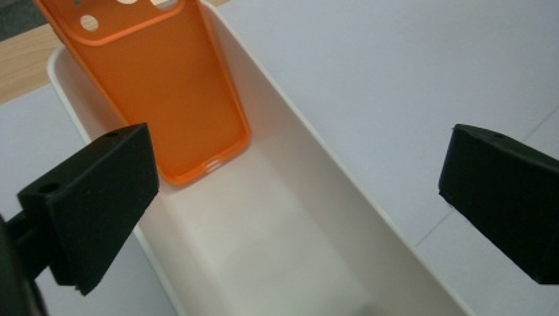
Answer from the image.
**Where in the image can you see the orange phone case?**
[164, 99]

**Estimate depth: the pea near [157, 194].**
I'd need a view that shows the pea, and this one doesn't.

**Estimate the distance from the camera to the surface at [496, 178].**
2.8in.

